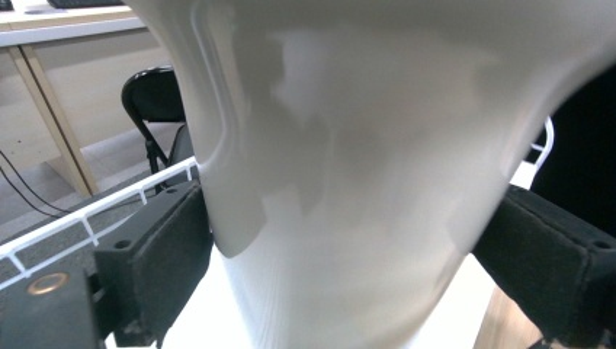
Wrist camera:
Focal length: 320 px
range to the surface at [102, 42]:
1.3 meters.
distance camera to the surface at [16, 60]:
1.1 meters.
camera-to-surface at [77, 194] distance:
1.4 meters.
